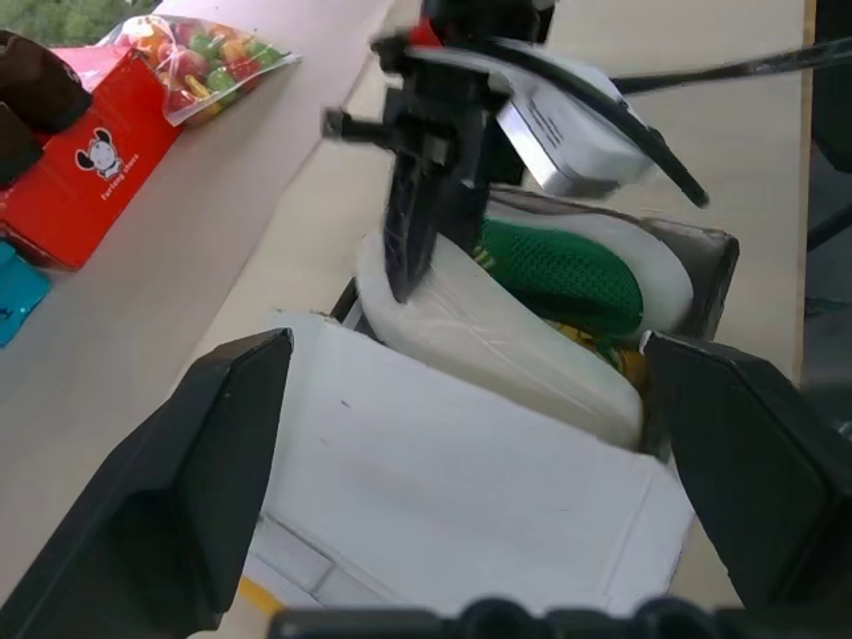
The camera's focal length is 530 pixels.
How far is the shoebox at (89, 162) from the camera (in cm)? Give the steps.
True size ≈ 19.9 cm
Edge pixels: (50, 267), (132, 50)
Size in the image = √((132 - 50)² + (267 - 50)²) = 232 px
Depth = focal length · true size / size in the image = 530 · 19.9 / 232 = 45.5 cm
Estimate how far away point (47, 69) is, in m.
0.38
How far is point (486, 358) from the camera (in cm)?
25.5
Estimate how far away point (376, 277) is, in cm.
28.0
